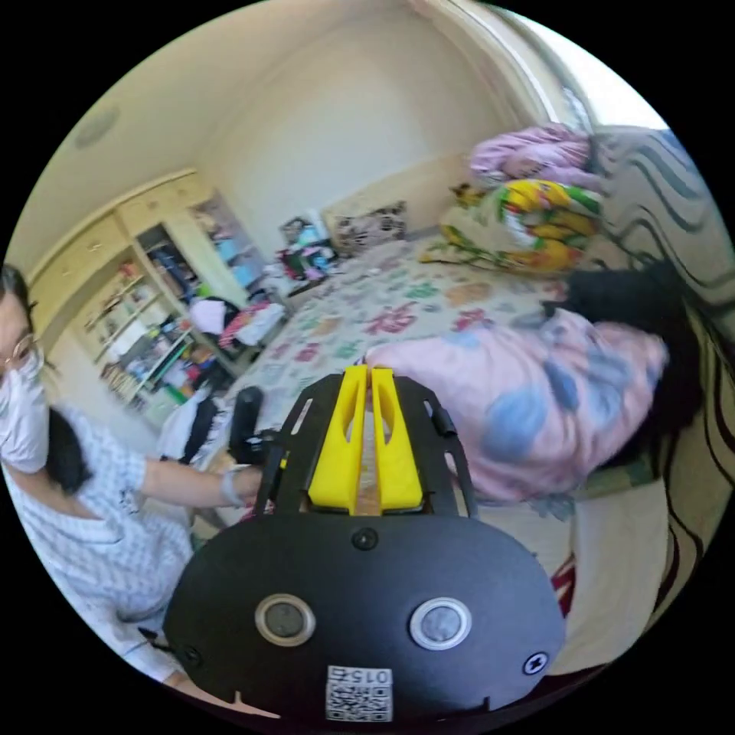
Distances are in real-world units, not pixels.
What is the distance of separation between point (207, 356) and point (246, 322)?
88.6cm

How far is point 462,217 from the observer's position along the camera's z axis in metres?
0.72

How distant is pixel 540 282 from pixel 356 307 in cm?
77.0

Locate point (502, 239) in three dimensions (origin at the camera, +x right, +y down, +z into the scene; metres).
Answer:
(0.403, -0.399, 0.498)

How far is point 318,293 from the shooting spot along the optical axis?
1.48 m

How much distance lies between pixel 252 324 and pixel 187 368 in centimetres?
132.6

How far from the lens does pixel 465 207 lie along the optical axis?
71.9 cm

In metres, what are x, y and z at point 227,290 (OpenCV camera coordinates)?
(-1.650, -0.959, 2.105)

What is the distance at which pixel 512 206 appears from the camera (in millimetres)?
429

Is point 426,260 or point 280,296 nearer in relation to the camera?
point 426,260

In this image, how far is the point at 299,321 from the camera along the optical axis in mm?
1247

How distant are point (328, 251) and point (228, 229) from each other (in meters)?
1.64

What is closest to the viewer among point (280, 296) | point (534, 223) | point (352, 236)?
point (534, 223)

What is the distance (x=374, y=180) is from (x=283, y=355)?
5.306 feet

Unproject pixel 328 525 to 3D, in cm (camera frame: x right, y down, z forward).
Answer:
(-1.0, 3.9, 4.7)

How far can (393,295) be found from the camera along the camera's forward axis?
0.90m

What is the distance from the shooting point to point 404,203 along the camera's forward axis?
1.34 metres

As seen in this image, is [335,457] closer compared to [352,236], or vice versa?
[335,457]

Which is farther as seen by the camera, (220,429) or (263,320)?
(263,320)

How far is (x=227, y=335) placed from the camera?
1477 mm

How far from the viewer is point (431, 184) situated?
1.20 meters

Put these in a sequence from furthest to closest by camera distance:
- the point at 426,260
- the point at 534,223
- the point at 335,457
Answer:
the point at 426,260 > the point at 534,223 > the point at 335,457

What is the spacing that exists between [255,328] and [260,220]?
153.6 cm
